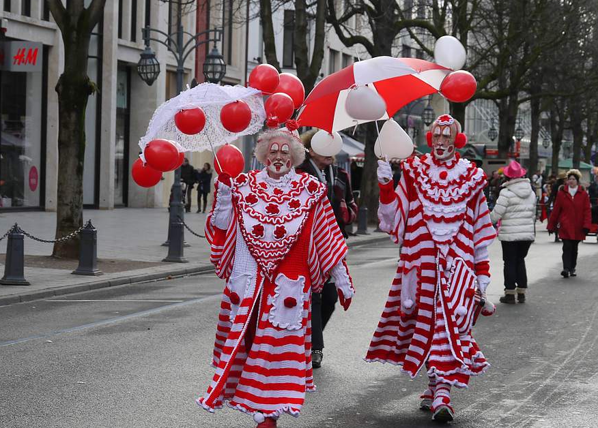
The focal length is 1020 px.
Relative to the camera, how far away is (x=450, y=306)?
6304mm

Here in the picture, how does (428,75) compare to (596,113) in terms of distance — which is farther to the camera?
(596,113)

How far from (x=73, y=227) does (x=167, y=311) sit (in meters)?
5.68

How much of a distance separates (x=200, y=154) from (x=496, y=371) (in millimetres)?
31009

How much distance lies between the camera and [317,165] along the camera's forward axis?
25.0ft

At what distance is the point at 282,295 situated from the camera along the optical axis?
18.8 feet

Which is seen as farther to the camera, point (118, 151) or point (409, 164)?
point (118, 151)

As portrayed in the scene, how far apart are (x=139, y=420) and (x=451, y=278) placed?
2093 mm

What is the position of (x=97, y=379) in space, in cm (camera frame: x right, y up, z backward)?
(-142, -117, -719)

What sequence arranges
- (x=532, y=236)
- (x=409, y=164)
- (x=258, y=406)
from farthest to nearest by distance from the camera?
(x=532, y=236) → (x=409, y=164) → (x=258, y=406)

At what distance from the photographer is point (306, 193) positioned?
19.2 feet

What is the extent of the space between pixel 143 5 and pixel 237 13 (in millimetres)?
6569

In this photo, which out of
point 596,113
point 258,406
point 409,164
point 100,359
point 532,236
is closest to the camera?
point 258,406

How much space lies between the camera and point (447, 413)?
19.8ft

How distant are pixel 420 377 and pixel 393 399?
93cm

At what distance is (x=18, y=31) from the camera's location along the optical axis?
27277 mm

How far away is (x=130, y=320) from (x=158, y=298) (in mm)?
2142

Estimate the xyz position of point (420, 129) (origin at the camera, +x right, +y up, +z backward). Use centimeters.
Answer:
(715, 495, -5993)

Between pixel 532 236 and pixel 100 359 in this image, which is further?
pixel 532 236

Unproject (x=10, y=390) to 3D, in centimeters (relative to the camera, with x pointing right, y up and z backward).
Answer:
(-191, -117, -679)

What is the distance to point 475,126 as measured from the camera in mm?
79286

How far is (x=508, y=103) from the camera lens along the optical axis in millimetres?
44129

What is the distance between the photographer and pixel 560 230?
16076 millimetres
